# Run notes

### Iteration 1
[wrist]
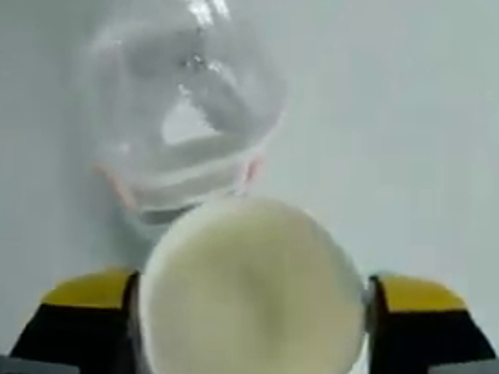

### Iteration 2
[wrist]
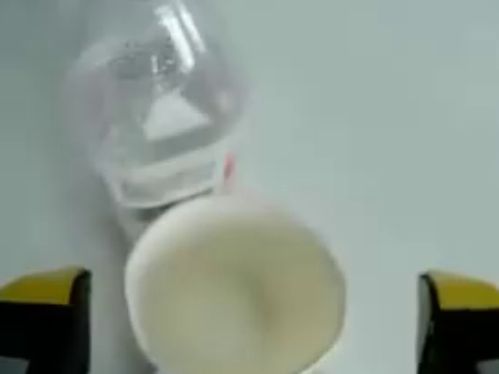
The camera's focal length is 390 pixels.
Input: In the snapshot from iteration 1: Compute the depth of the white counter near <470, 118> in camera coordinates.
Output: Around 254 mm.
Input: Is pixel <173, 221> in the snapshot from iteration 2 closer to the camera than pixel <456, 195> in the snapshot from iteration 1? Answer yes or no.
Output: Yes.
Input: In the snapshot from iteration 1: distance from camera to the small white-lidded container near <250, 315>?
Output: Around 107 mm.
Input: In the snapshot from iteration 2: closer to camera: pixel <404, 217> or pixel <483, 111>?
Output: Pixel <404, 217>.
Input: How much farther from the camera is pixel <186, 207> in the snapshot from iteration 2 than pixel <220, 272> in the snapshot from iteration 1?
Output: 26 mm.
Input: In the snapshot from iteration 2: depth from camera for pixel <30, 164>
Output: Around 216 mm.
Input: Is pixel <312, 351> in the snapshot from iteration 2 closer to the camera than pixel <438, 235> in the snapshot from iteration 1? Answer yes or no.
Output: Yes.
